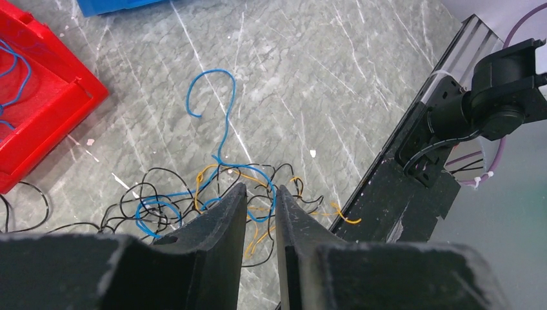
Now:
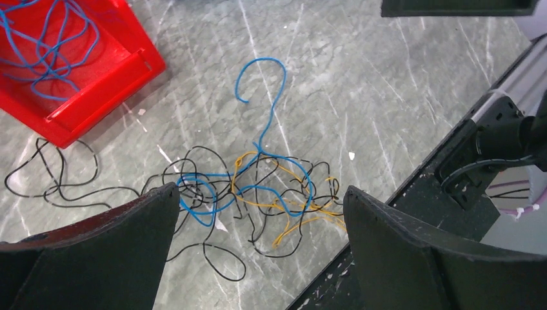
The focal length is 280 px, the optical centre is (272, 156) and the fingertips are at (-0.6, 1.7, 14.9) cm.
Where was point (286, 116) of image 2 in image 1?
[242, 125]
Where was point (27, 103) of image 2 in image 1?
out of view
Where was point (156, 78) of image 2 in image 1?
[101, 105]
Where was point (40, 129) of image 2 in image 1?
out of view
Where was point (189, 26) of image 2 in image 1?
[129, 49]
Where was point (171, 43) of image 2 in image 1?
[112, 68]
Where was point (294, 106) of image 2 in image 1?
[249, 114]
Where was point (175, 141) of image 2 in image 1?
[130, 167]
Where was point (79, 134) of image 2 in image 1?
[21, 176]
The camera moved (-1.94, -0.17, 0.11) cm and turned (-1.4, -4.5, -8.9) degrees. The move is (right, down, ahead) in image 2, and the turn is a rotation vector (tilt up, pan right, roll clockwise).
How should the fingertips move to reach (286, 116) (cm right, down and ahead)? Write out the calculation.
Match in image 1: (242, 125)
Lens distortion: small
Without the rotation = (242, 125) rotated by (1.4, 4.5, 8.9) degrees = (270, 116)
Parallax in x = 270 - 286 = -16 px
Pixels from centre = 270 - 272 = -2 px
Depth = (focal length · move right - pixels from centre · move ahead) / parallax = (280 · (-1.94) - (-2) · 0.11) / (-16) = (-543.2 - (-0.22)) / (-16) = -542.98 / (-16) = 33.9 cm
Right of the camera = (x - centre x) · depth / focal length = (286 - 272) · 33.9 / 280 = 1.7 cm
Down from the camera = (y - centre y) · depth / focal length = (116 - 156) · 33.9 / 280 = -4.8 cm
Offset = (right, down, depth) - fingertips = (1.7, -4.8, 33.9) - (-0.6, 1.7, 14.9) = (2.3, -6.5, 19.0) cm
If I closed now, would that point be between the fingertips? no
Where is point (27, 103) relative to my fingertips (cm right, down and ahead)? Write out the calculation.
Match in image 1: out of view, so can't triangulate
Estimated depth ≈ 22.7 cm
Right of the camera ≈ -20.2 cm
Down from the camera ≈ -4.4 cm
Offset = (right, down, depth) - fingertips = (-20.2, -4.4, 22.7) - (-0.6, 1.7, 14.9) = (-19.6, -6.1, 7.8) cm
If I closed now, would that point be between the fingertips? no
